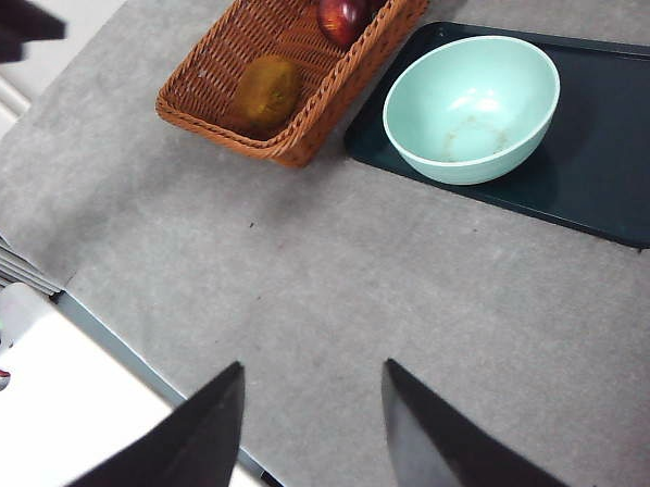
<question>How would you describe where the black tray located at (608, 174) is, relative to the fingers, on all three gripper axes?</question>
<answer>20.5 cm right, 0.4 cm up and 23.4 cm forward, gripper frame.</answer>
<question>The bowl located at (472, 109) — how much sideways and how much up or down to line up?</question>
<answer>Jog 13.1 cm right and 4.1 cm up.</answer>
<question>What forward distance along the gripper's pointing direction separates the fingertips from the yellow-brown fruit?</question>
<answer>36.9 cm from the fingertips.</answer>
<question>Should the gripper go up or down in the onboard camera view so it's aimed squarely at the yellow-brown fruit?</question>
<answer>Camera frame says up.</answer>
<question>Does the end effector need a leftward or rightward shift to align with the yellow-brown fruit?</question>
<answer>That's left.</answer>
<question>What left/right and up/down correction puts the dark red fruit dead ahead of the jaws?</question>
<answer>2.8 cm right and 11.6 cm up.</answer>
